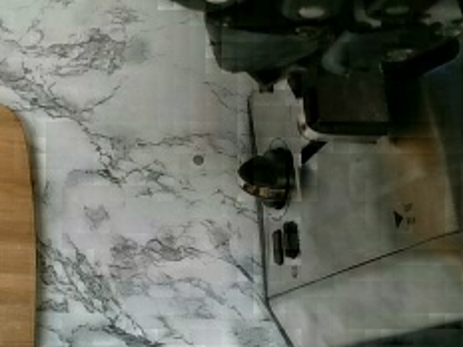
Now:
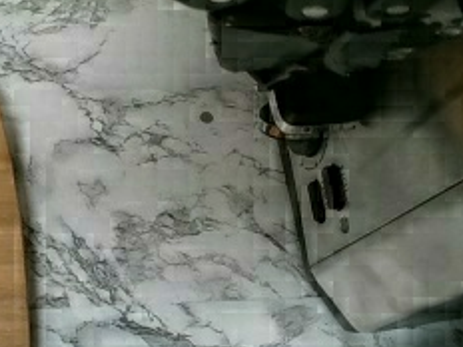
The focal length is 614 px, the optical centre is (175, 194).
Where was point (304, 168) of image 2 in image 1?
[271, 217]
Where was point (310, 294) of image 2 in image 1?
[268, 318]
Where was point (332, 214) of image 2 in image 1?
[287, 260]
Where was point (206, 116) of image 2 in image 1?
[198, 159]
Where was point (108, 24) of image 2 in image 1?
[123, 72]
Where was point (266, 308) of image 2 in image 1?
[231, 327]
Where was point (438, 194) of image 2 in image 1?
[358, 265]
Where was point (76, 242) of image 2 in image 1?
[79, 257]
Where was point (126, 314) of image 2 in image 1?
[114, 321]
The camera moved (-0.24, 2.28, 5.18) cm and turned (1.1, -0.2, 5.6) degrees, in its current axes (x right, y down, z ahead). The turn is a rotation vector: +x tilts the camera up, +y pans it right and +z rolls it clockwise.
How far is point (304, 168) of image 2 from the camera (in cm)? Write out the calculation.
Match in image 1: (271, 217)
Lens distortion: small
Without the rotation = (271, 217) rotated by (-1.1, 0.2, -5.6) degrees = (276, 219)
Shift in y = 219 - 168 = 51 px
Pixels from centre = 219 - 194 = 25 px
Depth = (focal length * move down - pixels from centre * move ahead) / shift = (614 * 2.28 - 25 * 5.18) / 51 = (1399.92 - 129.5) / 51 = 1270.42 / 51 = 24.9 cm
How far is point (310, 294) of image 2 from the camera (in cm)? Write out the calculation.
Match in image 1: (268, 318)
Lens distortion: small
Without the rotation = (268, 318) rotated by (-1.1, 0.2, -5.6) degrees = (283, 321)
Shift in x = 283 - 310 = -27 px
Pixels from centre = 283 - 175 = 108 px
Depth = (focal length * move right - pixels from centre * move ahead) / shift = (614 * (-0.24) - 108 * 5.18) / (-27) = (-147.36 - 559.44) / (-27) = -706.8 / (-27) = 26.2 cm
